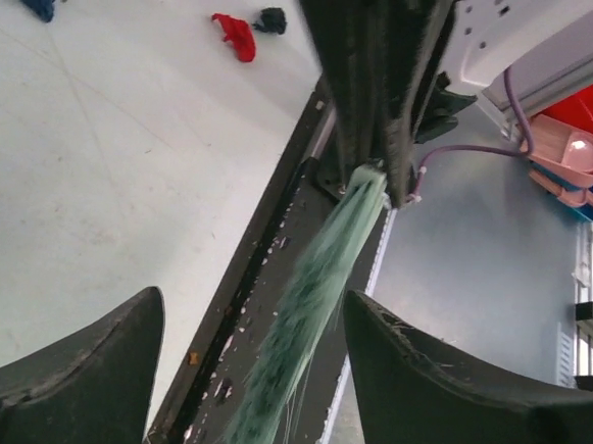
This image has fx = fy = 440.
(1) What is the Euclidean distance from the gripper fingertips to the red scrap near [235, 26] in m? Roughly is fine. Return JSON.
Solution: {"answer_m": 0.41}
(2) The green hand brush right of the gripper? Return JSON.
Solution: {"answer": true}
